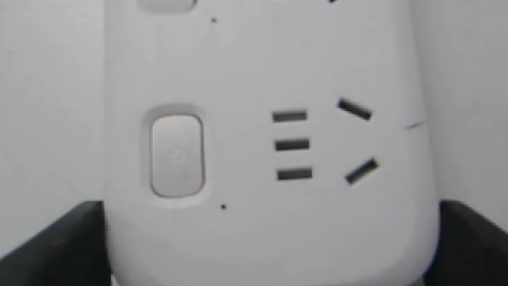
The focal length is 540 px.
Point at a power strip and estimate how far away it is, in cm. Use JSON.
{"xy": [271, 182], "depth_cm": 11.0}
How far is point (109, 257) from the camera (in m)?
0.090
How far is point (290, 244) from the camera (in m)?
0.107
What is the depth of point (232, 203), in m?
0.109
